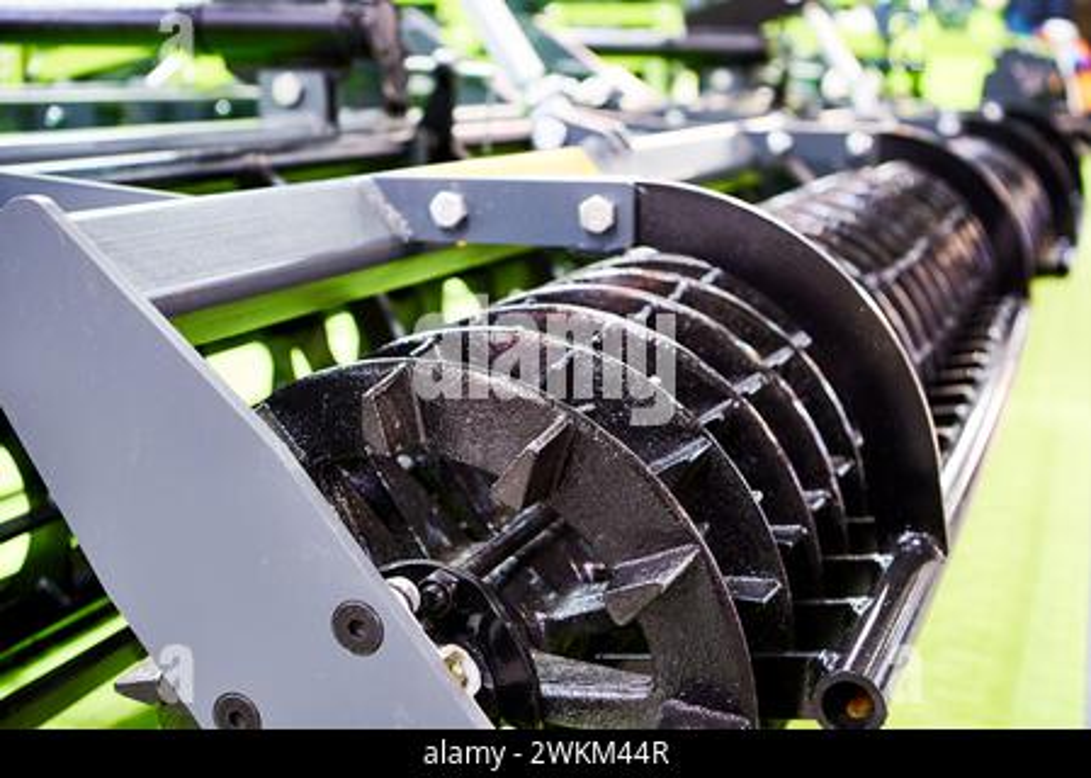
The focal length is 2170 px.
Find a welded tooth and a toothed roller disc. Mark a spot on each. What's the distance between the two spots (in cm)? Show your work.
Welded tooth: pixel (591, 694), depth ≈ 175.9 cm
Toothed roller disc: pixel (528, 555), depth ≈ 183.9 cm
Gap across the image ≈ 11.8 cm
Depth gap = 183.9 − 175.9 = 8.0 cm
Distance = √(gap across the image² + depth gap²) = √(11.8² + 8.0²) = 14.3 cm
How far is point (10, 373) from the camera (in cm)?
173.4
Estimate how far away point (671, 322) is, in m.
2.082
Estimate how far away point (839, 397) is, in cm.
220.4
